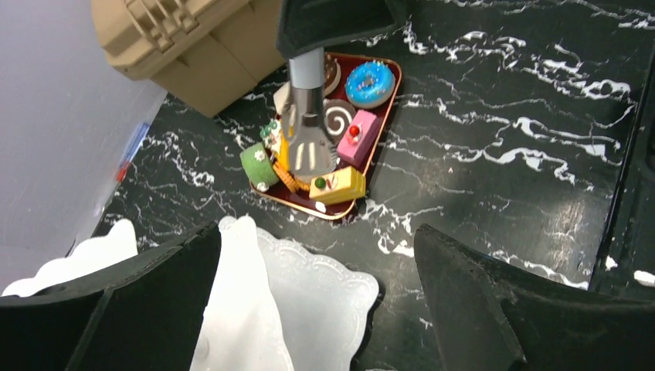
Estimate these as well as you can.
Which of right or left would make the claim 'the blue donut near (371, 79) isn't on the gripper's ___' a lie, judging by the camera view?
=> right
Of two statements, 'the tan toolbox near (191, 44) is left of the centre' and 'the tan toolbox near (191, 44) is right of the centre', which is false, the second or the first?
=> the second
